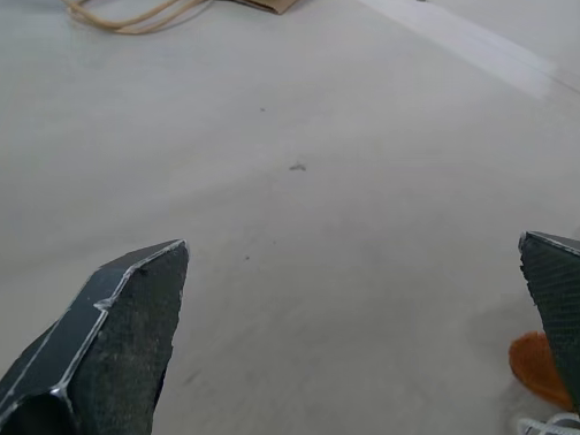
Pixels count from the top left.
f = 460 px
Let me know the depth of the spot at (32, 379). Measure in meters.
~0.059 meters
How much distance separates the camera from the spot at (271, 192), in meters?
~0.207 meters
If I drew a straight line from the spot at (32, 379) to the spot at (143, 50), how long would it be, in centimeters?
~26.1 centimeters
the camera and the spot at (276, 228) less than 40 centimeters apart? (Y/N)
Y
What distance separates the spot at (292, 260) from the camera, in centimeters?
~18.0 centimeters
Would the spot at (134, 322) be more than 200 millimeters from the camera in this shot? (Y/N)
N
